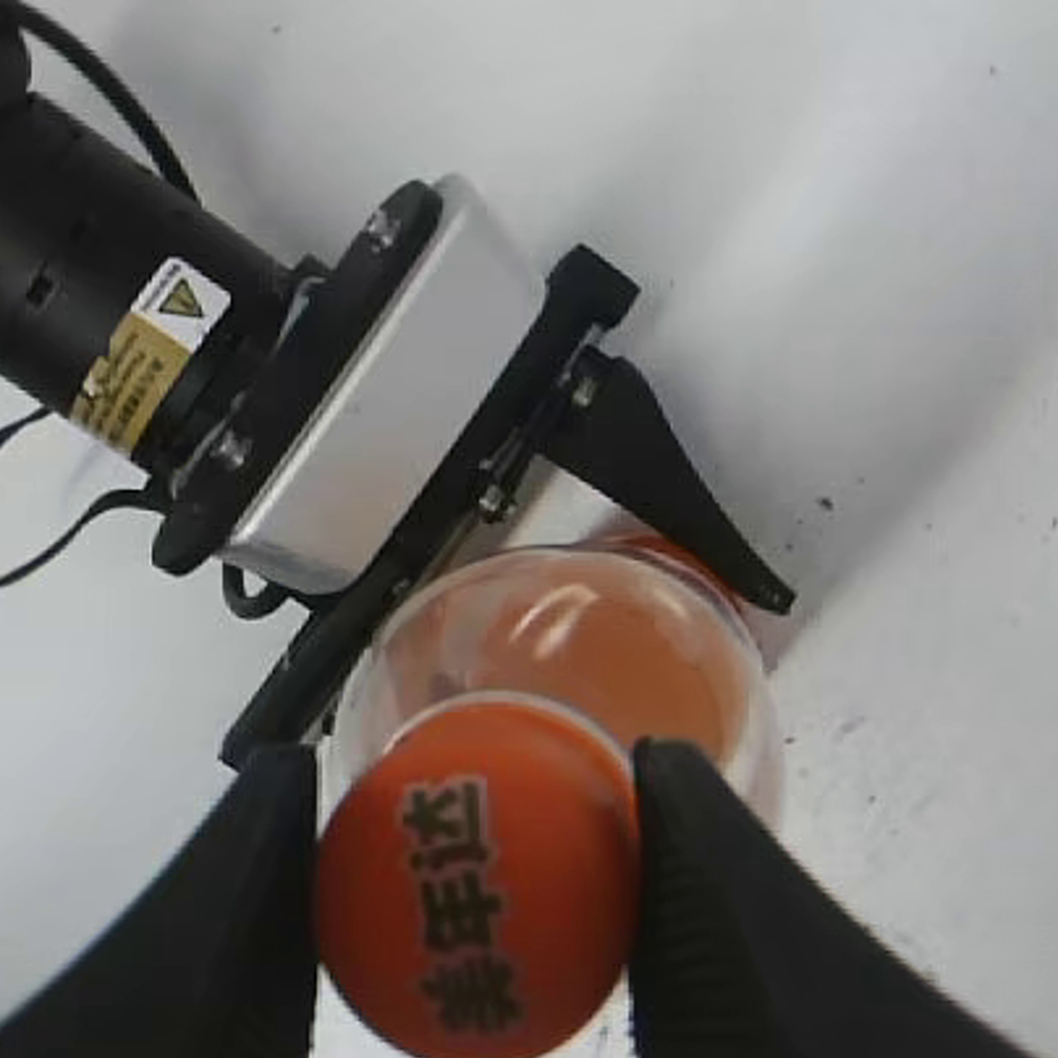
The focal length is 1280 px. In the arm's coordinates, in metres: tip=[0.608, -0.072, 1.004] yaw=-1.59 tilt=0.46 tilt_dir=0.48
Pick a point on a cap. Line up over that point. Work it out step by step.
Cap: pixel (475, 907)
Spot straight below the gripper: (480, 848)
Offset right in the picture ≈ 0.002 m
Offset up in the picture ≈ -0.003 m
Picture right, in the arm's axes = (cos(yaw), sin(yaw)) = (cos(-1.59), sin(-1.59)) = (-0.019, -1.000)
Picture up, in the arm's axes = (-sin(yaw), cos(yaw)) = (1.000, -0.019)
Move = offset right · picture right + offset up · picture up = 0.002 · (-0.019, -1.000) + (-0.003) · (1.000, -0.019) = (-0.003, -0.002) m
New position = tip + move = (0.608, -0.072) + (-0.003, -0.002) = (0.605, -0.074) m
Distance to move = √((-0.003)² + (-0.002)²) = 0.004 m
Already lined up (within 0.02 m)? 0.004 < 0.02, so yes
